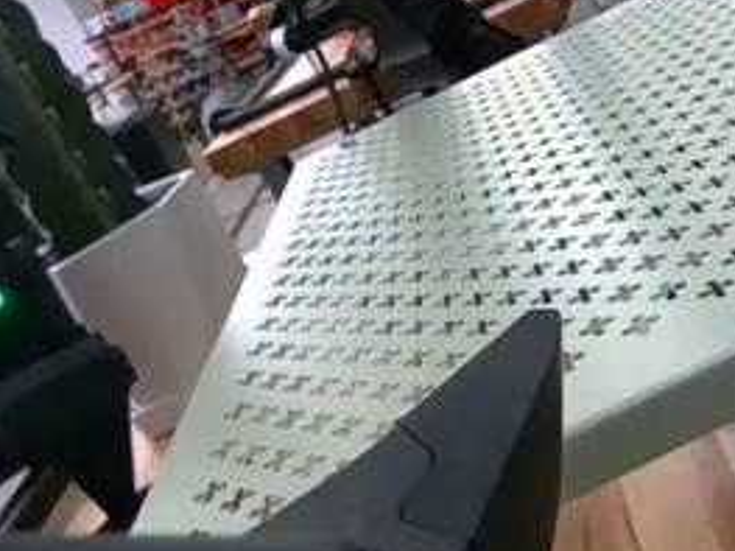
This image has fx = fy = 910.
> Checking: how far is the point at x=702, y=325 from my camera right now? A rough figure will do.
175 millimetres
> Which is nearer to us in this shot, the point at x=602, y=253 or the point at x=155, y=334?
the point at x=602, y=253
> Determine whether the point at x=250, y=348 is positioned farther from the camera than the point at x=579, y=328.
yes
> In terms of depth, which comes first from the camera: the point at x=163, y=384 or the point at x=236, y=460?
the point at x=236, y=460
